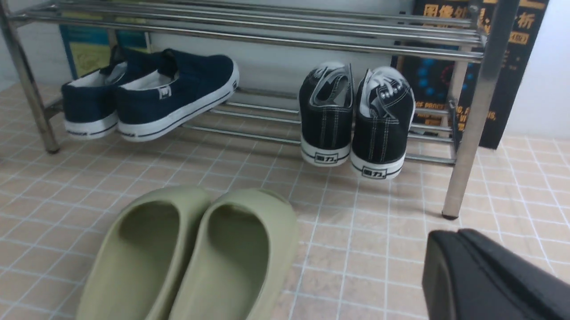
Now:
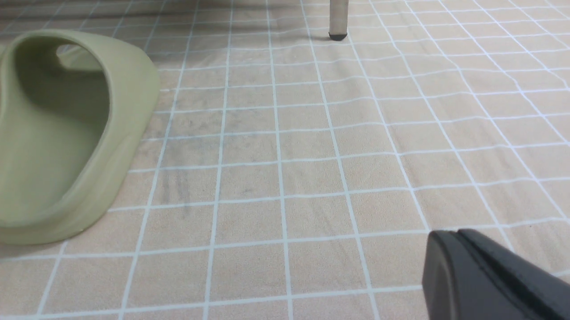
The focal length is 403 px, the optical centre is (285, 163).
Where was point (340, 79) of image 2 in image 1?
hidden
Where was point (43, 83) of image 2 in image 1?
[221, 231]
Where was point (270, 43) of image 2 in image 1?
[388, 210]
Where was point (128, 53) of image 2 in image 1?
[282, 217]
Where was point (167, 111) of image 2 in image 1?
[300, 265]
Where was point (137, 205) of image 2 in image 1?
out of view
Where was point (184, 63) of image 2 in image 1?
[317, 217]
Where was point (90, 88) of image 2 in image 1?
[250, 237]
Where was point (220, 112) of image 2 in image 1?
[340, 276]
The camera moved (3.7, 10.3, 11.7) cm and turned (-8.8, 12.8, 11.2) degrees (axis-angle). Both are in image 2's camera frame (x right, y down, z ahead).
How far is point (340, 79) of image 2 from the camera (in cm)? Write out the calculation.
Match in image 1: hidden, so can't triangulate
Depth by eye: about 41.9 cm
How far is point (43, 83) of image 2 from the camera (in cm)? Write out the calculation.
Match in image 1: (221, 231)
Lens distortion: small
With the camera's turn undone = (221, 231) rotated by (8.8, -12.8, -11.2) degrees = (135, 191)
Shift in y = 191 - 83 = 108 px
Pixels from centre = 191 - 163 = 28 px
Depth = (focal length * move down - pixels from centre * move ahead) / shift = (403 * 10.3 - 28 * 11.7) / 108 = (4150.9 - 327.6) / 108 = 3823.3 / 108 = 35.4 cm
